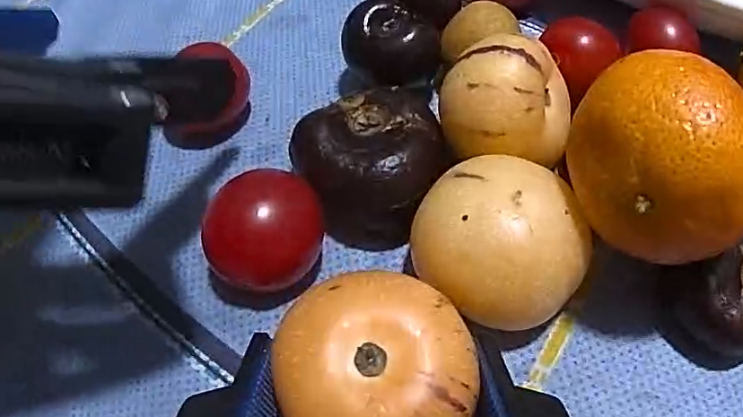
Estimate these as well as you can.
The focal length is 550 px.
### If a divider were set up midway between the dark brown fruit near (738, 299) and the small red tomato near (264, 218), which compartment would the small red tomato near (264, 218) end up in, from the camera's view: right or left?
left

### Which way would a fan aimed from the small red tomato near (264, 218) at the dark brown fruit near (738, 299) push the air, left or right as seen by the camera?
right

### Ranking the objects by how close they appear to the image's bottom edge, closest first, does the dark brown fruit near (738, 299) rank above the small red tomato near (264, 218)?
yes

